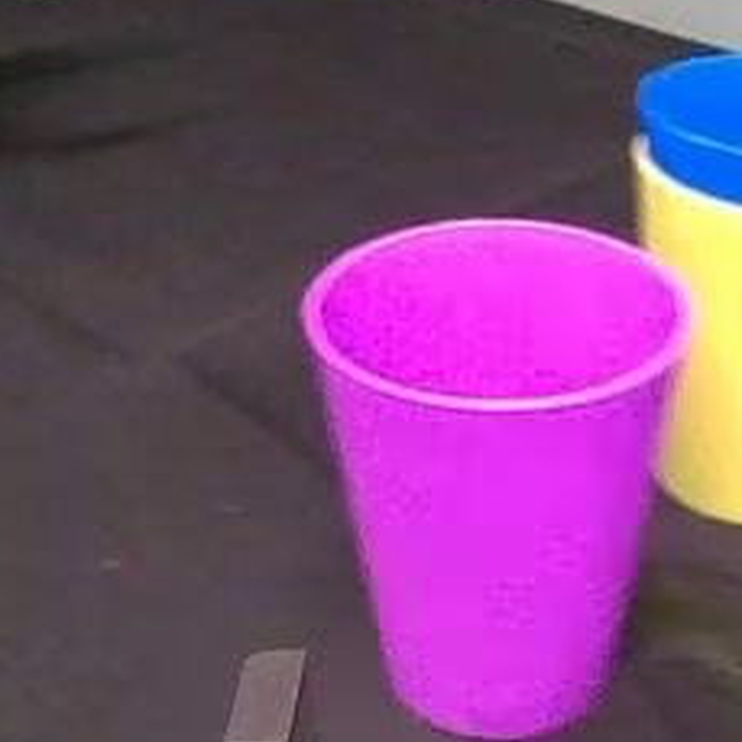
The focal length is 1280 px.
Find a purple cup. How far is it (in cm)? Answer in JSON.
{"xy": [500, 354], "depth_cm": 25.4}
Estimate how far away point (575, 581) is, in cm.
21.5
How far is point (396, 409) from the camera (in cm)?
19.5
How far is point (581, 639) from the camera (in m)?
0.227
